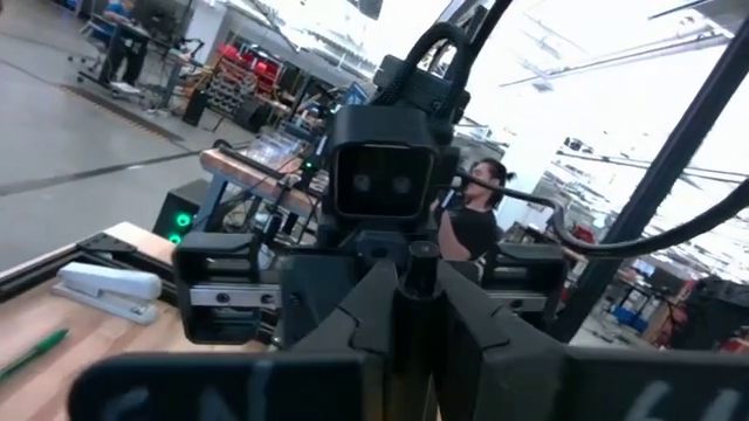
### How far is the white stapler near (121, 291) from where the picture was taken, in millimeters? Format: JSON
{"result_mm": 497}

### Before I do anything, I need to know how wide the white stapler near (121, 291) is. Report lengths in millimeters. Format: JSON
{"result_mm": 55}

